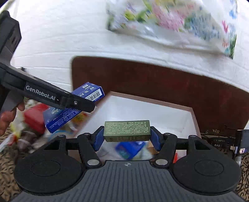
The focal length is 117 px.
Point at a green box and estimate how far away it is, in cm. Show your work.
Pixel: (127, 131)
Edges: (104, 131), (150, 130)
Apparent size = sqrt((150 - 104)^2 + (131 - 130)^2) = 46 px
Real size: about 4.6 cm
Distance = focal length * real size / apparent size = 117 * 4.6 / 46 = 11.7 cm
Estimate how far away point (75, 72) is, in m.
0.375
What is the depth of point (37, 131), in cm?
26.9
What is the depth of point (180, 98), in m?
0.324
